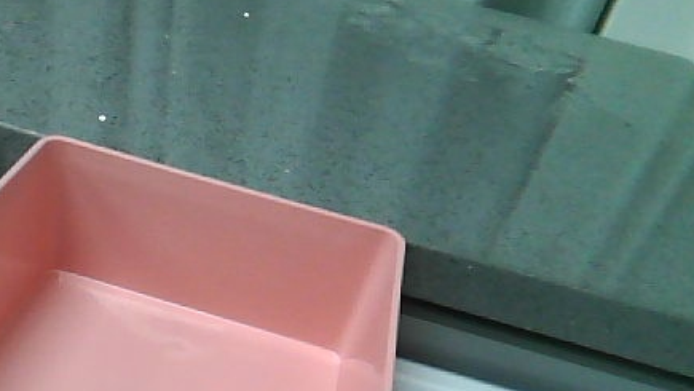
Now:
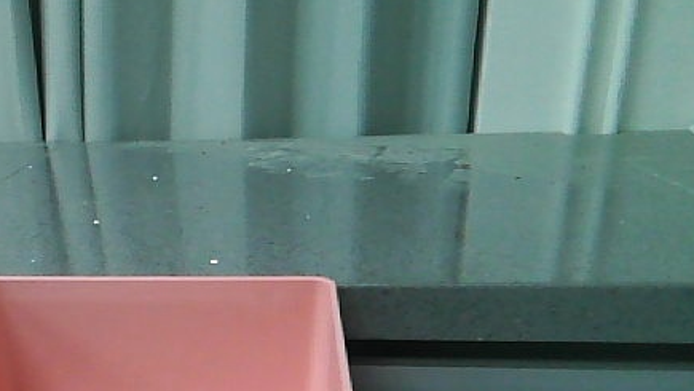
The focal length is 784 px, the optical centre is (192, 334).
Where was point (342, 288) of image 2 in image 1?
[411, 245]
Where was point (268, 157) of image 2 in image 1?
[372, 12]
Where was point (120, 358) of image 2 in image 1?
[169, 250]
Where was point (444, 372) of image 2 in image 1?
[480, 343]
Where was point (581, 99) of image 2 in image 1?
out of view
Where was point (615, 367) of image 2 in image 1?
[646, 383]
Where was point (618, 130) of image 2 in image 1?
out of view
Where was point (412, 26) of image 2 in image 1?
out of view
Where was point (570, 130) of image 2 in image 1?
out of view
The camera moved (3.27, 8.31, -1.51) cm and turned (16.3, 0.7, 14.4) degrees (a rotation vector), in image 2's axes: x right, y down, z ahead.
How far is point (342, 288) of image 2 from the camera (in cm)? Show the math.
Same point in image 1: (411, 245)
Lens distortion: small
Corrected for the turn = (411, 245) rotated by (-16.3, -0.7, -14.4) degrees = (400, 417)
Parallax in y = 417 − 288 = 129 px
Pixels from centre = 417 − 334 = 83 px
Depth = (focal length × move down − pixels from centre × move ahead) ÷ parallax = (784 × 8.31 − 83 × (-1.51)) ÷ 129 = (6515.04 − (-125.33)) ÷ 129 = 6640.37 ÷ 129 = 51.5 cm
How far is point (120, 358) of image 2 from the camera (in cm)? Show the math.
Same point in image 1: (169, 250)
Lens distortion: small
Corrected for the turn = (169, 250) rotated by (-16.3, -0.7, -14.4) degrees = (167, 482)
Parallax in y = 482 − 358 = 124 px
Pixels from centre = 482 − 334 = 148 px
Depth = (focal length × move down − pixels from centre × move ahead) ÷ parallax = (784 × 8.31 − 148 × (-1.51)) ÷ 124 = (6515.04 − (-223.48)) ÷ 124 = 6738.52 ÷ 124 = 54.3 cm
